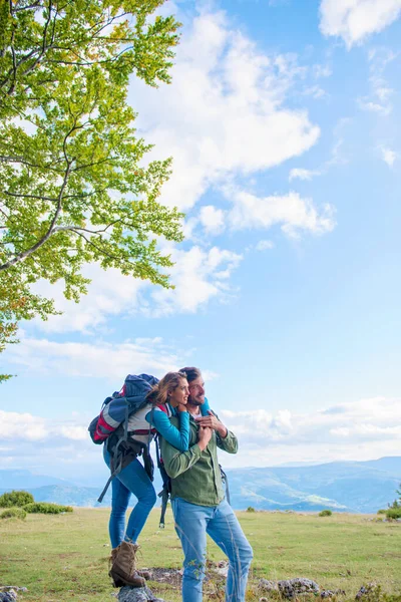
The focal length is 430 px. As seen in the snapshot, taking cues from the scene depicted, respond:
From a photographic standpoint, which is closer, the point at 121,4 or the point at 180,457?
the point at 180,457

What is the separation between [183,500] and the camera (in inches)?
166

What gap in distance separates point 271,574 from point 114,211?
34.3 feet

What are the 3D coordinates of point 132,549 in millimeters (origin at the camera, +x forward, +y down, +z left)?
(5137, 2998, 818)

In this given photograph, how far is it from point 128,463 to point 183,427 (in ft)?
4.76

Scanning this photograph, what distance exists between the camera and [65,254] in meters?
15.2

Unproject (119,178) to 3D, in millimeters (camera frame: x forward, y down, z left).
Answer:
(12547, -3625, 2382)

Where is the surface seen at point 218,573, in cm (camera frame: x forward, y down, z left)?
(799, 512, -33)

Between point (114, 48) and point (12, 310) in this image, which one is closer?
point (114, 48)

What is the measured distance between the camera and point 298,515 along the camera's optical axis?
76.6 ft

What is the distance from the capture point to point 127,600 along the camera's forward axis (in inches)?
207

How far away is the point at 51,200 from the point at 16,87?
3.16m

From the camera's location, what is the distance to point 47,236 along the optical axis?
11.7 m

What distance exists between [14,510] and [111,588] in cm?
1454

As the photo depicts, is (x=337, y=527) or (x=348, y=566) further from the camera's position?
(x=337, y=527)

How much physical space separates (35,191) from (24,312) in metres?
4.72

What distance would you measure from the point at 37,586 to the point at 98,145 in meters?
9.80

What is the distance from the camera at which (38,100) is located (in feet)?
40.0

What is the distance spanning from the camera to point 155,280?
14438 millimetres

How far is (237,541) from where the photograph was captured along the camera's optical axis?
14.0 ft

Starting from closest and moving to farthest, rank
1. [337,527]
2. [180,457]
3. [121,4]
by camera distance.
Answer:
[180,457], [121,4], [337,527]

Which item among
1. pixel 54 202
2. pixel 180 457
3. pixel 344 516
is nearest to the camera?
pixel 180 457

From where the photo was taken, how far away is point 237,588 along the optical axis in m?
4.13
